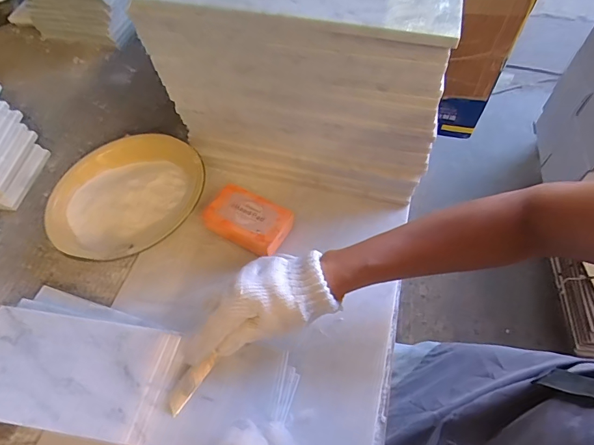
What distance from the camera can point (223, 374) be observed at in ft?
1.217

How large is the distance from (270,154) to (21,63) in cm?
54.2

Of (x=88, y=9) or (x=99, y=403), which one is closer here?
(x=99, y=403)

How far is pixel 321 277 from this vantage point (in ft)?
1.190

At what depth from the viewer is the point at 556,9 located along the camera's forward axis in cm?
179.5

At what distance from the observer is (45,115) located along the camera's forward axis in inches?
25.56

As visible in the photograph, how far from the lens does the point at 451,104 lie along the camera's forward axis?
52.3 cm

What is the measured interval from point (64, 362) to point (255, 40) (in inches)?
14.31

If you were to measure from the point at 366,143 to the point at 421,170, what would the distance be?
0.248 ft

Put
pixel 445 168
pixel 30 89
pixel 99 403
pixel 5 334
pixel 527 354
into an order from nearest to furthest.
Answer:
pixel 99 403, pixel 5 334, pixel 527 354, pixel 30 89, pixel 445 168

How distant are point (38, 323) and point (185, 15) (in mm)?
342

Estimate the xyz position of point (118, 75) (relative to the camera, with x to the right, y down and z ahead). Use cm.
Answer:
(-30.8, -25.5, 70.3)

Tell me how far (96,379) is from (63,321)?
0.074m

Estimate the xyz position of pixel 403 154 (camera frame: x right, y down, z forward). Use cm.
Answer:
(12.5, -8.0, 46.8)

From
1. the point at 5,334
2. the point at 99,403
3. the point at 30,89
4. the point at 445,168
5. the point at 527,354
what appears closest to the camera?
the point at 99,403

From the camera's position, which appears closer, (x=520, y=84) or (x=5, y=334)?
(x=5, y=334)

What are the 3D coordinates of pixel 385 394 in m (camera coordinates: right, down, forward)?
(0.091, 0.176, 0.408)

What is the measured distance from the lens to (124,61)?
0.724 meters

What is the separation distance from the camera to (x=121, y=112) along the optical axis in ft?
2.140

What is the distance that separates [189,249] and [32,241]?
21.1cm

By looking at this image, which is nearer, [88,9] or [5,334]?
[5,334]

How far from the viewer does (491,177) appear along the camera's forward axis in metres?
1.562

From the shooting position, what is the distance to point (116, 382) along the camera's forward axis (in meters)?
0.379
